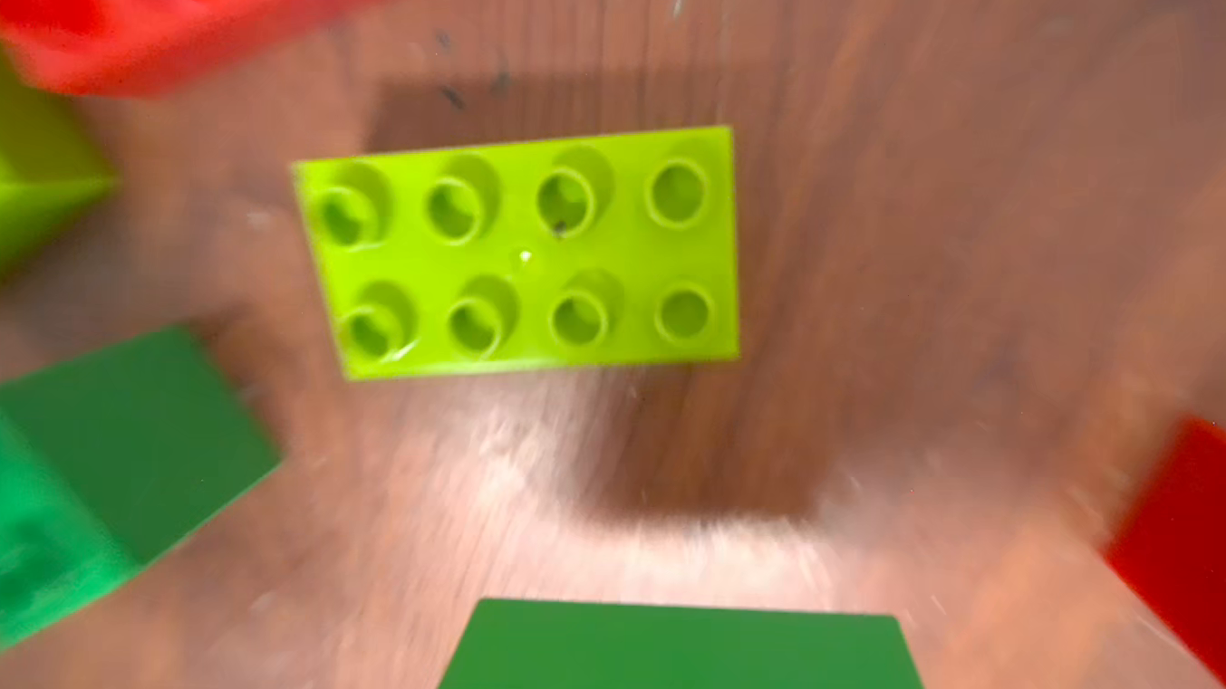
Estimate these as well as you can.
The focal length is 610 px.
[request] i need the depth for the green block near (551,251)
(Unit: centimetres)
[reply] 9.1cm.
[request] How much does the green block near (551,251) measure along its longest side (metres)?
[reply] 0.063m.
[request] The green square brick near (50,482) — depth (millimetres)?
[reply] 89mm.
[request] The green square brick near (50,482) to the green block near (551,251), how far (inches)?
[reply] 3.1in.
